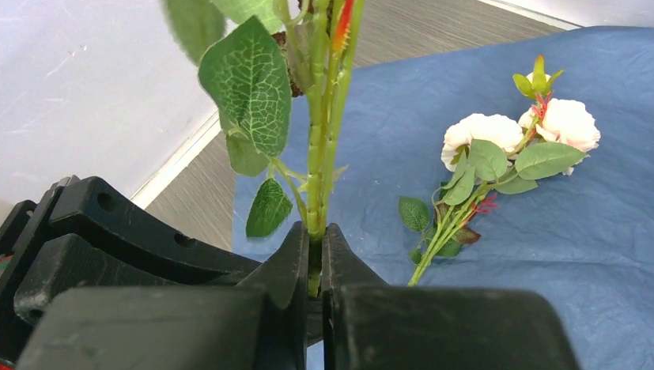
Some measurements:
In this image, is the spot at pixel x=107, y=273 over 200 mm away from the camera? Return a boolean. false
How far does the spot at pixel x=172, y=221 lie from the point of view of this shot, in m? Approximately 0.478 m.
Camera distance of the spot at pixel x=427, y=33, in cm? Approximately 47.0 cm.
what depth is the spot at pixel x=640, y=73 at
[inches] 13.8 in from the camera.
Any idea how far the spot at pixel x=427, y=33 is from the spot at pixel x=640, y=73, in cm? Best guess: 23.6 cm.
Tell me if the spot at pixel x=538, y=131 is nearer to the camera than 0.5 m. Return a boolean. true
